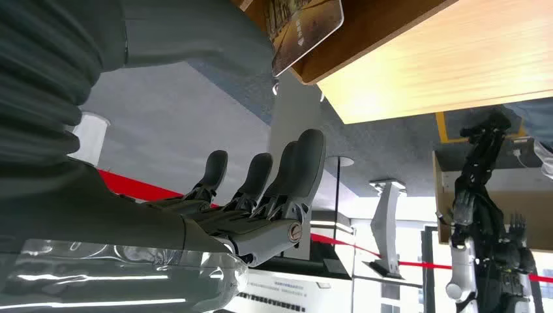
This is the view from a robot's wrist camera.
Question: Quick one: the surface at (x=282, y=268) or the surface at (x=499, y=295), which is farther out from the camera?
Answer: the surface at (x=499, y=295)

